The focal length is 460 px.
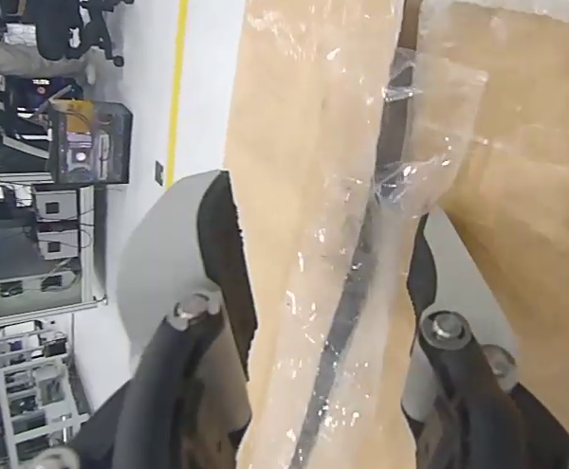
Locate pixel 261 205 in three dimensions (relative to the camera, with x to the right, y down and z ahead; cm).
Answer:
(-1.0, -1.3, 20.1)

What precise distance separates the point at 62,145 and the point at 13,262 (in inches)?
47.04

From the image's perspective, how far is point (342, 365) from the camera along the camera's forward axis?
15.4 cm

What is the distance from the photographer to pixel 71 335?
514.9 cm

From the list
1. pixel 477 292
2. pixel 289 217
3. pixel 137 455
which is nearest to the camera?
pixel 137 455

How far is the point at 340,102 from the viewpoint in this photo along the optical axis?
0.452 feet

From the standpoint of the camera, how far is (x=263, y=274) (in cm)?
20.5

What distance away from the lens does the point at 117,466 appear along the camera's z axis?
2.79 inches

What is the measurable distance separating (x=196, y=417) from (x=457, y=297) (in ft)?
0.183

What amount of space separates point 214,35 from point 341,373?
74.55 inches

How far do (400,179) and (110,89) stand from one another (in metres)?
3.237

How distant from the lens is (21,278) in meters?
3.337

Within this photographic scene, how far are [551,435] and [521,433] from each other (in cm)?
1.0

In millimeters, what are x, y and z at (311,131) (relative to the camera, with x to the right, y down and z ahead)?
(10, -37, 159)

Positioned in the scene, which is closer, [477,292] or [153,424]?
[153,424]

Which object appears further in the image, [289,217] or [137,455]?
[289,217]

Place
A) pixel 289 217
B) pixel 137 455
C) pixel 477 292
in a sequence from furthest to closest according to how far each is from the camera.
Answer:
pixel 289 217
pixel 477 292
pixel 137 455

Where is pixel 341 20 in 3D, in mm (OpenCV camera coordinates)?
(18, -66, 136)

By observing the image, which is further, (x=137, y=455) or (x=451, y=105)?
(x=451, y=105)

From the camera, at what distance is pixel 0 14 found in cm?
236.9

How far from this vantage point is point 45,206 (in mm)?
3168

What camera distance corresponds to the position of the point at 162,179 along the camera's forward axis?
2430 mm

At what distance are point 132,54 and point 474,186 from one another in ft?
9.279
